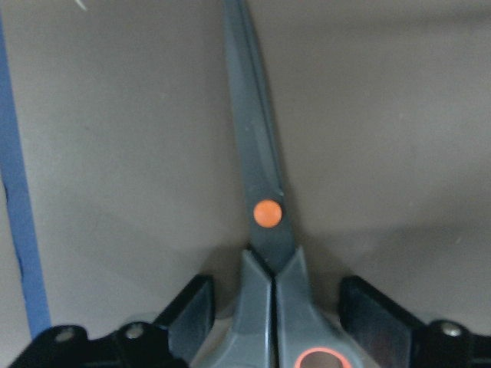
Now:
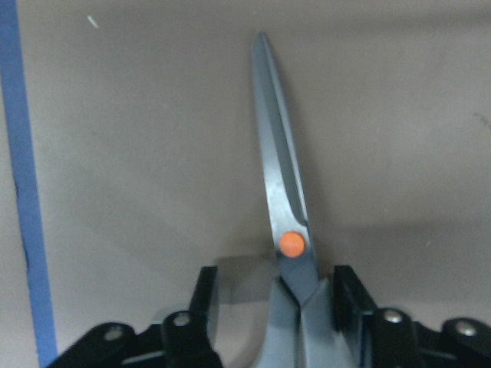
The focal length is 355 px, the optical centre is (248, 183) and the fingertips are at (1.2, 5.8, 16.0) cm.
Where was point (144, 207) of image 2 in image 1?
[143, 208]
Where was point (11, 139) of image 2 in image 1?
out of view
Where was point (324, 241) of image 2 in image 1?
[332, 248]
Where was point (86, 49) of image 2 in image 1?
[74, 34]
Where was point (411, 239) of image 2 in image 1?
[438, 243]
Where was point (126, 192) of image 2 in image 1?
[123, 191]
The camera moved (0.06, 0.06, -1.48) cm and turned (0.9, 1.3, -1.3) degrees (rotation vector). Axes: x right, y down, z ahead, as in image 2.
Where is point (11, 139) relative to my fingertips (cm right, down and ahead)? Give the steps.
In image 1: out of view, so can't triangulate
Depth by eye ~ 15.0 cm
Right of the camera = (x - centre x) * depth / focal length = (11 - 248) * 15.0 / 355 = -10.0 cm
Down from the camera = (y - centre y) * depth / focal length = (139 - 183) * 15.0 / 355 = -1.9 cm
Offset = (right, down, depth) - fingertips = (-10.0, -1.9, 15.0) - (1.2, 5.8, 16.0) = (-11.2, -7.7, -1.0) cm
Between the fingers? no
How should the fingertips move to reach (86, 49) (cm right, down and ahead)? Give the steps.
In image 1: (74, 34)
Lens distortion: small
Corrected for the turn = (74, 34) rotated by (-0.9, -1.3, 1.3) degrees = (68, 35)
Parallax in x = 68 - 86 = -18 px
Pixels from centre = 68 - 248 = -180 px
Depth = (focal length * move right - pixels from centre * move ahead) / parallax = (355 * 0.06 - (-180) * (-1.48)) / (-18) = (21.3 - 266.4) / (-18) = -245.1 / (-18) = 13.6 cm
Right of the camera = (x - centre x) * depth / focal length = (86 - 248) * 13.6 / 355 = -6.2 cm
Down from the camera = (y - centre y) * depth / focal length = (49 - 183) * 13.6 / 355 = -5.1 cm
Offset = (right, down, depth) - fingertips = (-6.2, -5.1, 13.6) - (1.2, 5.8, 16.0) = (-7.4, -10.9, -2.4) cm
Between the fingers? no
